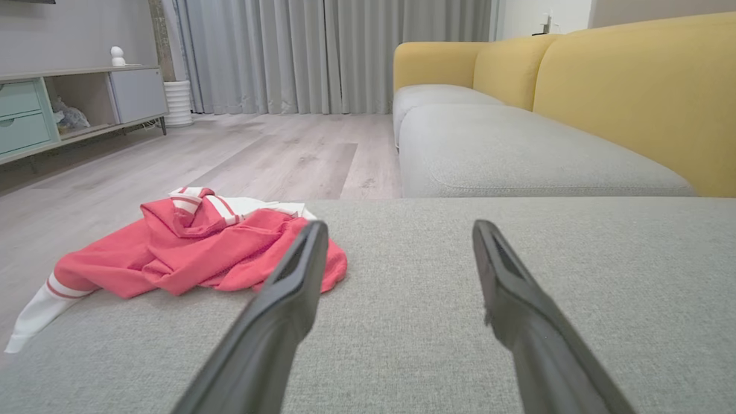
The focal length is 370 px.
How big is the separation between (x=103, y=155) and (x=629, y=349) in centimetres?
279.2

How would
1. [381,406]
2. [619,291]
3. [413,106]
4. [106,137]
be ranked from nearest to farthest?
[381,406] → [619,291] → [413,106] → [106,137]

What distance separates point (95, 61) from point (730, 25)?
130.02 inches

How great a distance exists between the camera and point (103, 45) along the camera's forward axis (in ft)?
8.702

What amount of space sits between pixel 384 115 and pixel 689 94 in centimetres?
298.4

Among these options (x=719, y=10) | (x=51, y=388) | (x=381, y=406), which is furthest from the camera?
(x=719, y=10)

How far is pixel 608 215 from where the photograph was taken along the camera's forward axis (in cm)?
41.7

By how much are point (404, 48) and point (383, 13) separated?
2.829ft

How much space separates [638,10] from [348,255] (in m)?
1.700

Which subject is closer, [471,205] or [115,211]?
[471,205]

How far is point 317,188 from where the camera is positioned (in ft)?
5.528

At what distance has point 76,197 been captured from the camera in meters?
1.652

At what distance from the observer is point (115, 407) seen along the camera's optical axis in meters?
0.227

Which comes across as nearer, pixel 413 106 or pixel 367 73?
pixel 413 106

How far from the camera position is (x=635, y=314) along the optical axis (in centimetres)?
25.7

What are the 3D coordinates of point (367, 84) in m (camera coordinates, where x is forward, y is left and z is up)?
(3.686, 0.000, 1.239)

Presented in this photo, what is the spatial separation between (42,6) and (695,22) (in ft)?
10.182

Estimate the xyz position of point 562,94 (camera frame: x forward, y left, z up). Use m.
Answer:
(1.357, -0.758, 0.440)

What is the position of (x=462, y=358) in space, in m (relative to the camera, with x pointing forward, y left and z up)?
(0.236, -0.062, -0.101)

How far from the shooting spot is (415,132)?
1190mm

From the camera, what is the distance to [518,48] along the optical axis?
182.3 centimetres

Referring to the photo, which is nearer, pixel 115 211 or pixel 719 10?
pixel 719 10

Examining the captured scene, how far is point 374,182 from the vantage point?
1727mm
